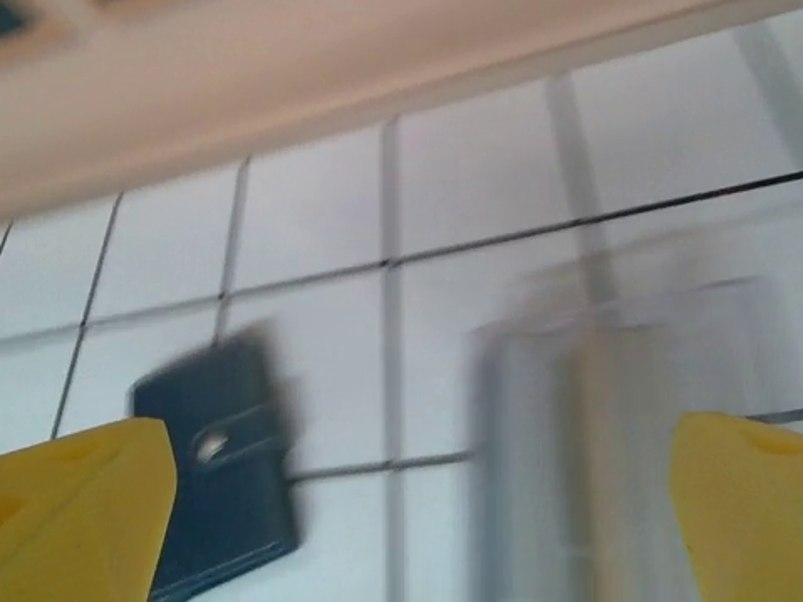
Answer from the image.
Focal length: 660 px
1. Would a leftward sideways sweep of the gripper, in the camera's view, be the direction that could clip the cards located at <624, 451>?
no
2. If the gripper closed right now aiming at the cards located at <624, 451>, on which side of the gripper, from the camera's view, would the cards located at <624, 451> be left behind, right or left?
right
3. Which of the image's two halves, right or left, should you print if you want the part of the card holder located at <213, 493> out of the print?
right
